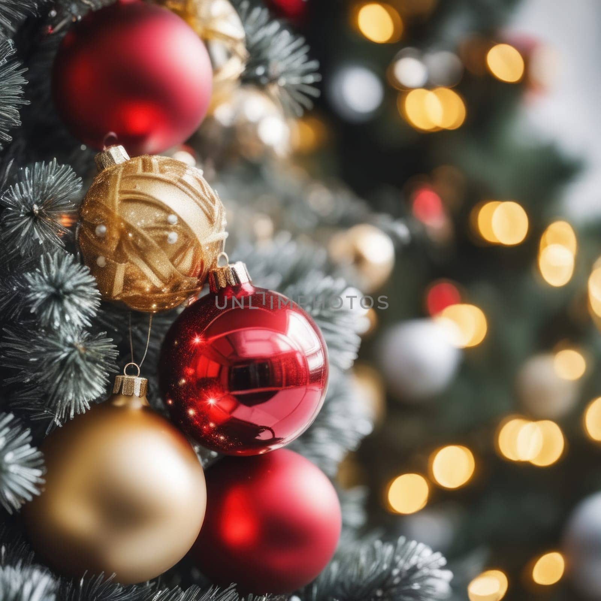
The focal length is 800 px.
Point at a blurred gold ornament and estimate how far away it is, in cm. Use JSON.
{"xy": [118, 491], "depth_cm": 31.9}
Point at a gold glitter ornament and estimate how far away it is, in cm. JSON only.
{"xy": [150, 230], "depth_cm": 33.5}
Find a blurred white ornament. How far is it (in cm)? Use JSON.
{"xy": [419, 359], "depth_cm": 62.9}
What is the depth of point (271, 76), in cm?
40.8
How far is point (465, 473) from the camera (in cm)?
67.7
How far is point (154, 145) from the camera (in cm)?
37.1
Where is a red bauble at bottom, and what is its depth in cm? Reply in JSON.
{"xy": [268, 522], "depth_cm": 35.6}
